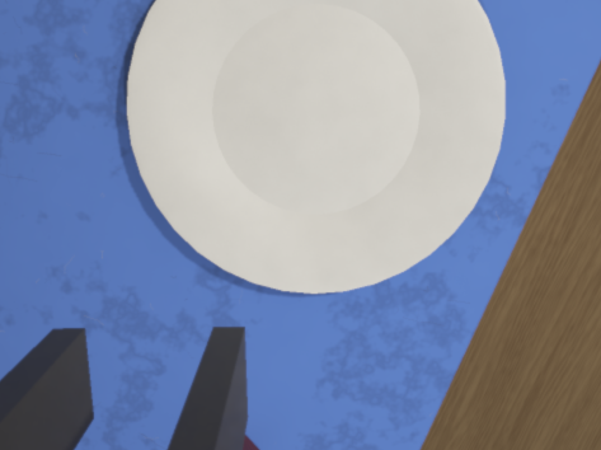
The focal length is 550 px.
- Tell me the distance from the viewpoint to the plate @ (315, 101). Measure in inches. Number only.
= 12.8
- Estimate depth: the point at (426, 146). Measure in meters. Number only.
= 0.330
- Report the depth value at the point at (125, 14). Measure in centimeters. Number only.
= 31.6
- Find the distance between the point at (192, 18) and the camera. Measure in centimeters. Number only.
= 30.5
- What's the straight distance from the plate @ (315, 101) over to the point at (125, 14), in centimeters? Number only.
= 12.2
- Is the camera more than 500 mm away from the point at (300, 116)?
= no
